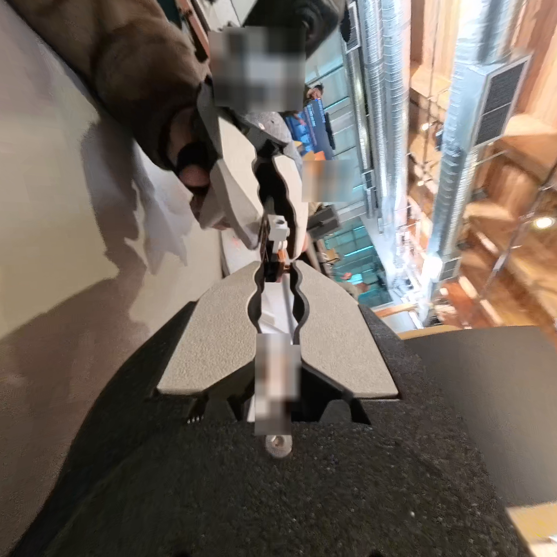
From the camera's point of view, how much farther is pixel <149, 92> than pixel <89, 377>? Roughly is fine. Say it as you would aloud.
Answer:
seven centimetres
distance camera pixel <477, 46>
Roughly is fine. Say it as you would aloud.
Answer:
one hundred ninety-one centimetres
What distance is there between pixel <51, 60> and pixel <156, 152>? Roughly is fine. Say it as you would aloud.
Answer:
nine centimetres
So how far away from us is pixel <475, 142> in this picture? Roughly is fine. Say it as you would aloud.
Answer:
two hundred thirty-five centimetres
